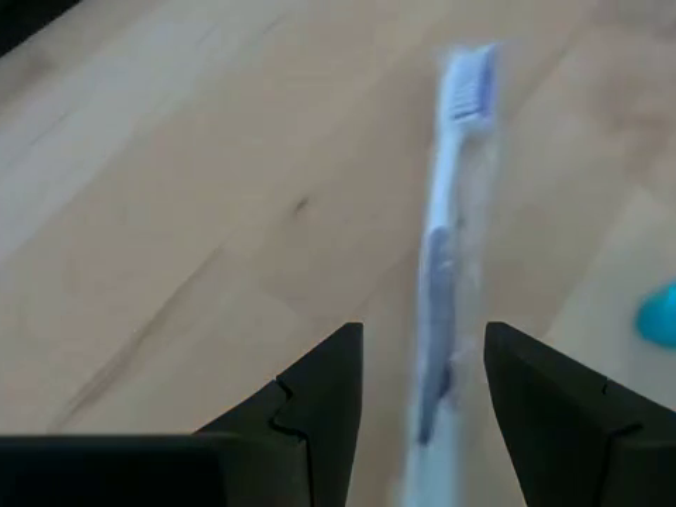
What distance is the toothbrush from the robot's fingertips?
Answer: 8.4 centimetres
